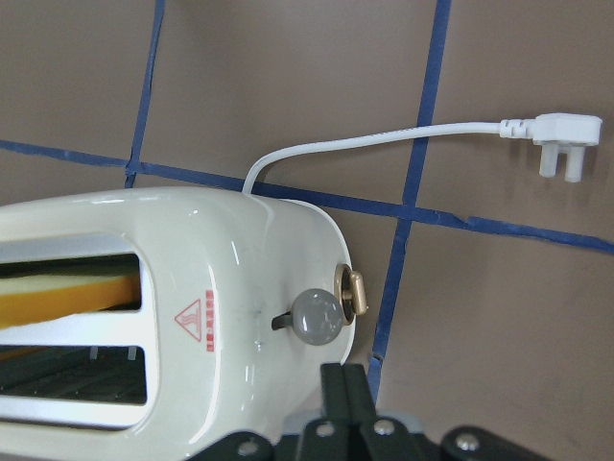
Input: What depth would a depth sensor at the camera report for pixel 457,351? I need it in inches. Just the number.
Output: 11.7
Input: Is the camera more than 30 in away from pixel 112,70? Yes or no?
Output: No
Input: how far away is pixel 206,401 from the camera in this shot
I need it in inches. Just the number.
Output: 7.1
